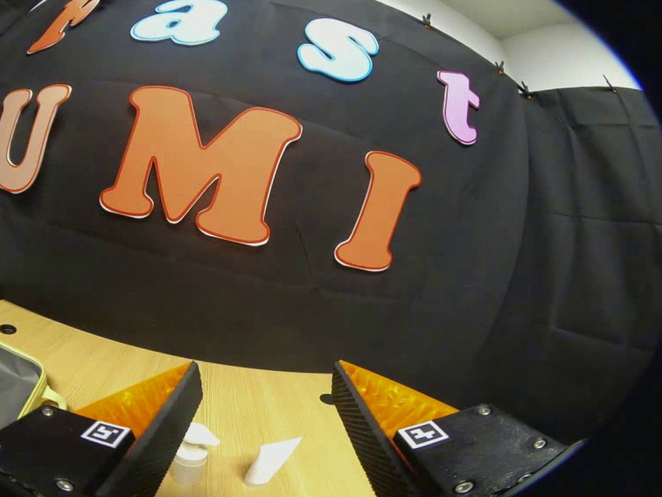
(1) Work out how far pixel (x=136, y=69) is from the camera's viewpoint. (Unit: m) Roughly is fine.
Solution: 0.36
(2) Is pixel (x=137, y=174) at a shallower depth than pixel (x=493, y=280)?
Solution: yes
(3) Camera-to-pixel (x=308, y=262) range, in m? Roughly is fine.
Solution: 0.60
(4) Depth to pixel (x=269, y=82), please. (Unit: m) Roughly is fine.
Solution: 0.48
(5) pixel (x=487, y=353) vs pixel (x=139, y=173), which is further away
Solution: pixel (x=487, y=353)
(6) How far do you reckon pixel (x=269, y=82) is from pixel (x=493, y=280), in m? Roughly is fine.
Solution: 0.95
